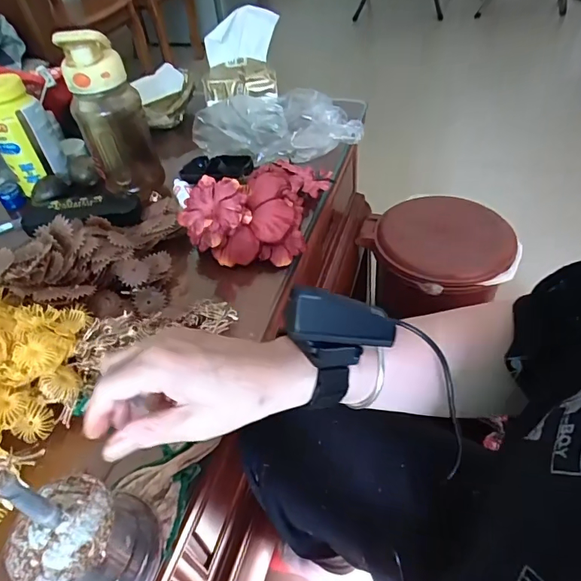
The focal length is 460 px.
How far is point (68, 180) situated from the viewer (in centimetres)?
69.0

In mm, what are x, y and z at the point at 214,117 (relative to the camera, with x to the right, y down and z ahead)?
(-110, -253, 667)

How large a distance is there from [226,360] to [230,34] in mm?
648

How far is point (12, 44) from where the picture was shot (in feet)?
4.763

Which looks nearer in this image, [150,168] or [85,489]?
[85,489]

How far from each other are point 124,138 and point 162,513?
19.15 inches

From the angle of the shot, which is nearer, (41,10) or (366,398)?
(366,398)

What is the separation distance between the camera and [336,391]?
304 millimetres

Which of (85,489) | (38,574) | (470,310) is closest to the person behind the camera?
(38,574)

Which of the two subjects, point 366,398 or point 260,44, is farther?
point 260,44

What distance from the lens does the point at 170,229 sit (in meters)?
0.582

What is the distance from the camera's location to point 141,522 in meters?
0.330

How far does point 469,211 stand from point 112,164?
64.4 centimetres

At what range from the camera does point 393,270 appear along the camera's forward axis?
0.836m

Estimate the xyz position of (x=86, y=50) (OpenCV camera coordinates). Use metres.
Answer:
(-0.238, -0.281, 0.532)

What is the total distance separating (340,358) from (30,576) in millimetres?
227

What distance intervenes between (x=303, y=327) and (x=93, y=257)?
0.994ft

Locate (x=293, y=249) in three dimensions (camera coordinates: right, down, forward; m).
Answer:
(0.003, -0.049, 0.554)

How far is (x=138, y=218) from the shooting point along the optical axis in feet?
2.041

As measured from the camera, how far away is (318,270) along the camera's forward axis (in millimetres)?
803

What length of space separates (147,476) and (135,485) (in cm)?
1.1

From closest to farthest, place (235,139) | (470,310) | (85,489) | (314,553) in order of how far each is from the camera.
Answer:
(85,489) < (470,310) < (314,553) < (235,139)

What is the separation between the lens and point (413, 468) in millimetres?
410
